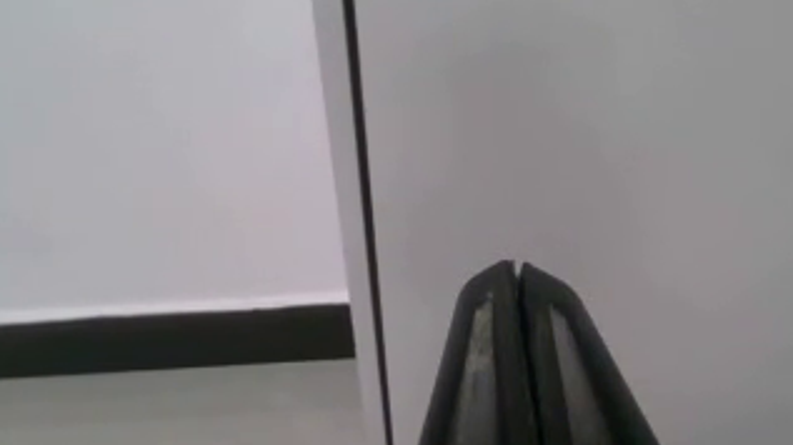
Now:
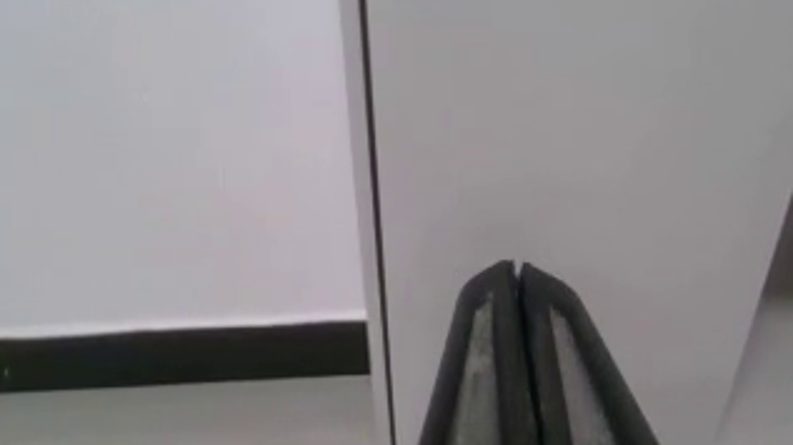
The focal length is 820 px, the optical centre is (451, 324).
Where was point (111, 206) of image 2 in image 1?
[49, 180]
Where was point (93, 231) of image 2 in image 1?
[31, 208]
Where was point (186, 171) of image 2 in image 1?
[137, 140]
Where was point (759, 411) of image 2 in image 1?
out of view
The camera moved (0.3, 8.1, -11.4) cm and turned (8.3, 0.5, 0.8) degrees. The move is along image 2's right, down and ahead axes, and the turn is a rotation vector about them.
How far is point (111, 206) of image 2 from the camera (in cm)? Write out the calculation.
In image 1: (49, 180)
Lens distortion: small
Corrected for the turn = (49, 180) rotated by (-8.3, -0.5, -0.8) degrees = (45, 305)
Disparity in y = 305 - 206 = 99 px
Pixels from centre = 305 - 324 = -19 px
Depth = (focal length * move down - pixels from centre * move ahead) / disparity = (820 * 8.1 - (-19) * (-11.4)) / 99 = (6642 - 216.6) / 99 = 6425.4 / 99 = 64.9 cm
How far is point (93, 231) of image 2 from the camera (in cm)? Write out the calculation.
In image 1: (31, 208)
Lens distortion: small
Corrected for the turn = (31, 208) rotated by (-8.3, -0.5, -0.8) degrees = (25, 333)
Disparity in y = 333 - 231 = 102 px
Pixels from centre = 333 - 324 = 9 px
Depth = (focal length * move down - pixels from centre * move ahead) / disparity = (820 * 8.1 - 9 * (-11.4)) / 102 = (6642 - (-102.6)) / 102 = 6744.6 / 102 = 66.1 cm
